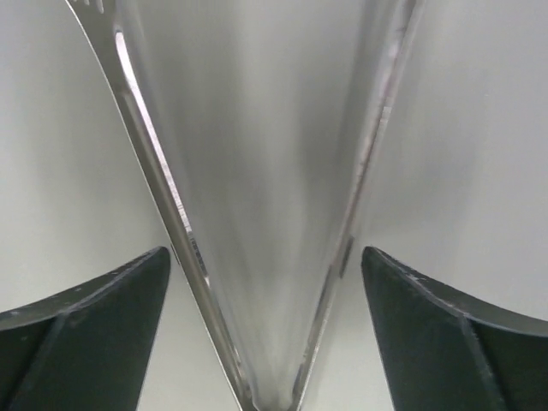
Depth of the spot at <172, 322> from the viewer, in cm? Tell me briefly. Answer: Relative to the camera, the spot at <172, 322> sits at a depth of 17.9 cm.
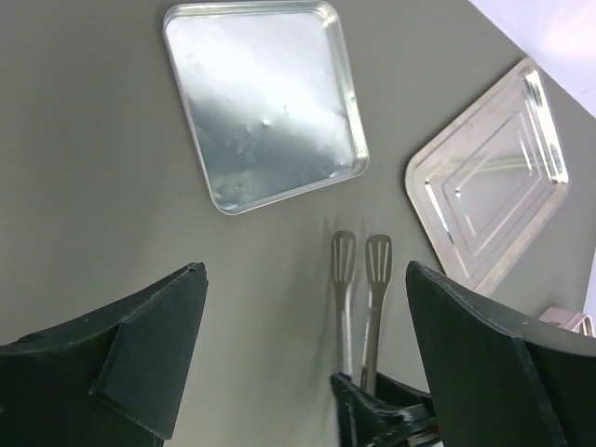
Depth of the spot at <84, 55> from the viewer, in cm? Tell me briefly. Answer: Relative to the camera, the spot at <84, 55> sits at a depth of 28.2 cm.
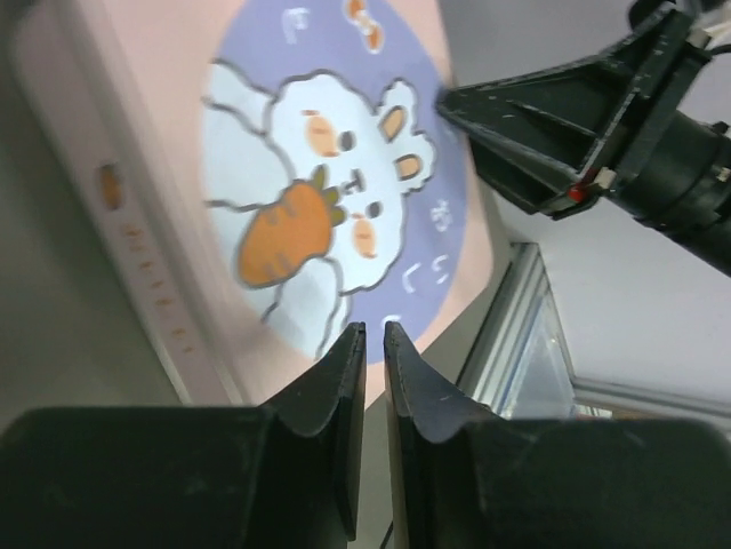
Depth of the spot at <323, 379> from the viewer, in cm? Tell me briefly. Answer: Relative to the camera, the spot at <323, 379> sits at a depth of 9.4 cm.
